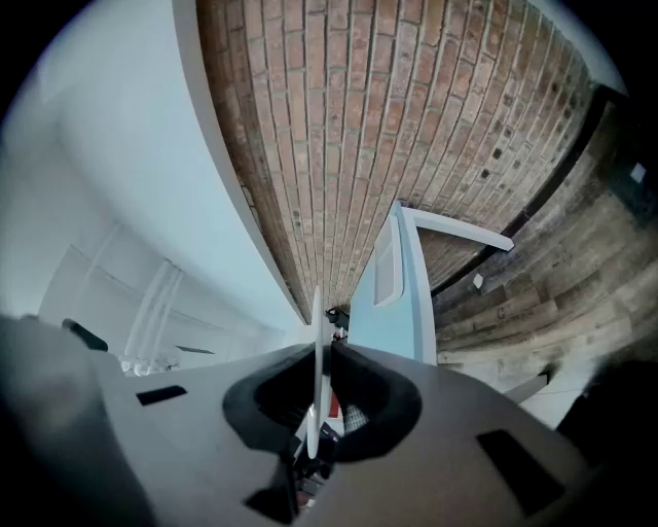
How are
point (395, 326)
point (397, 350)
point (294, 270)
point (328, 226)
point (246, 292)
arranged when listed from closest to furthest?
point (397, 350)
point (395, 326)
point (328, 226)
point (294, 270)
point (246, 292)

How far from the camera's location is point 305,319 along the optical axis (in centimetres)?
299.9

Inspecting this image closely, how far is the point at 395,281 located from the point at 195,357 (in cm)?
296.0

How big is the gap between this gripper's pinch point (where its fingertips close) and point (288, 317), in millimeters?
2612

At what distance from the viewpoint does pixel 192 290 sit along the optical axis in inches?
77.66

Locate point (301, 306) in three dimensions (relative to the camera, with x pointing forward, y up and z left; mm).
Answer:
(2265, -573, 407)

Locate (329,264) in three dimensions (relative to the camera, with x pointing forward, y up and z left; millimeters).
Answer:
(1129, 29, -4)

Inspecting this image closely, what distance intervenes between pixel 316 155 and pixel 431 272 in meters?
1.038

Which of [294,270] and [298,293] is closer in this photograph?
[294,270]

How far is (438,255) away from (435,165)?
580 mm

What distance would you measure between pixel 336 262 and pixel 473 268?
999 millimetres

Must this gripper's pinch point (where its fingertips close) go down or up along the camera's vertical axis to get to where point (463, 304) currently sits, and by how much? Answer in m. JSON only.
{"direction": "down", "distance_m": 0.214}

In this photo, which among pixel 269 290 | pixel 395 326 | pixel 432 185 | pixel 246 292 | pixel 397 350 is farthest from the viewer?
pixel 246 292

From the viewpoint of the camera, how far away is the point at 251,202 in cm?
72.5

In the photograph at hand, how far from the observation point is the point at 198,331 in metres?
2.154

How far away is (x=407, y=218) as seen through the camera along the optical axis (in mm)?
551

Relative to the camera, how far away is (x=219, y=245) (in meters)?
0.867

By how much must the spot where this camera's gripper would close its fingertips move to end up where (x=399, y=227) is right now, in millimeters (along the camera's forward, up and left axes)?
(419, 198, -263)

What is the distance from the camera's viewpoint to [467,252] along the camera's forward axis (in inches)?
30.17

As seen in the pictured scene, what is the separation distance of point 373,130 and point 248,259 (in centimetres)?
98.0

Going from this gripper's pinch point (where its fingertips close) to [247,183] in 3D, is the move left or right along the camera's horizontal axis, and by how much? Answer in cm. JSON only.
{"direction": "left", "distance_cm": 37.8}

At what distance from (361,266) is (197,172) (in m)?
1.048

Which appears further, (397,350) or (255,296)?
(255,296)

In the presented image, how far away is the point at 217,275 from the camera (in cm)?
135.5

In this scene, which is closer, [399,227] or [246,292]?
[399,227]

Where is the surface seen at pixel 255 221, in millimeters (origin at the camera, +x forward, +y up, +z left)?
(787, 254, 403)

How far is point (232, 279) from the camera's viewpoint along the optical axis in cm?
137.1
